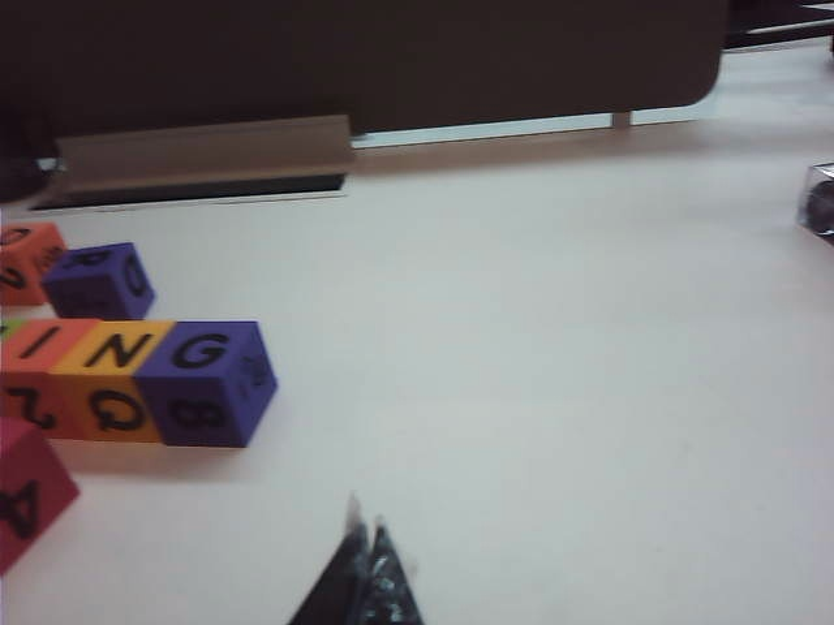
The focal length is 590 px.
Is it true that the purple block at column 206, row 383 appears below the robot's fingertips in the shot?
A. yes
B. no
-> B. no
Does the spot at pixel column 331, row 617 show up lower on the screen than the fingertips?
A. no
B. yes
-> B. yes
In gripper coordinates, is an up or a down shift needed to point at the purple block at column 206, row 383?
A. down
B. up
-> A. down
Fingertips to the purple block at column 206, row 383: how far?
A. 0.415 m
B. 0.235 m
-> B. 0.235 m
